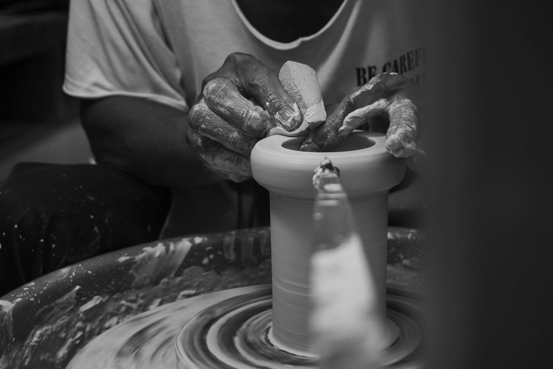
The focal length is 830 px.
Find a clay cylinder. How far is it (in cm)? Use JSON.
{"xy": [299, 217], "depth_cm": 69.6}
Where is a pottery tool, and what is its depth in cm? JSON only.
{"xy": [303, 96], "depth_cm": 74.2}
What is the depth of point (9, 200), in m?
0.853
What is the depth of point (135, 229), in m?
0.955
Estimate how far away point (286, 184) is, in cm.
67.1
